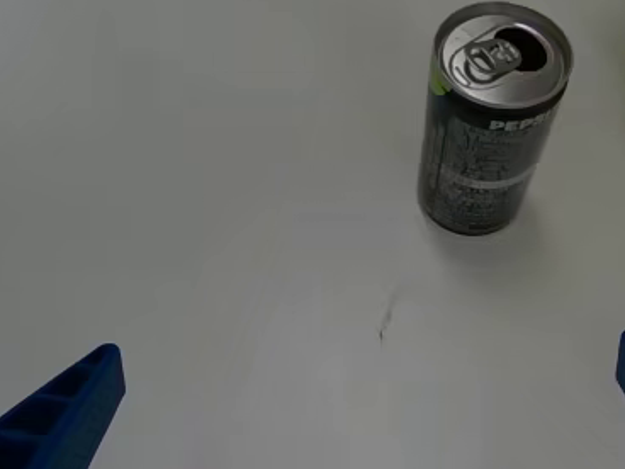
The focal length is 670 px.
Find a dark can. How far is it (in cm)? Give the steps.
Location: (496, 89)
Endpoints: (429, 99), (545, 138)
Size in the image = √((545 - 429)² + (138 - 99)²) = 122 px
Physical size ≈ 4.7 cm
Distance from the camera = focal length · physical size / size in the image = 670 · 4.7 / 122 = 25.8 cm
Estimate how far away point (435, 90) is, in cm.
25.4
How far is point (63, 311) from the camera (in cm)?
29.2
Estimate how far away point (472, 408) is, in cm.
27.3
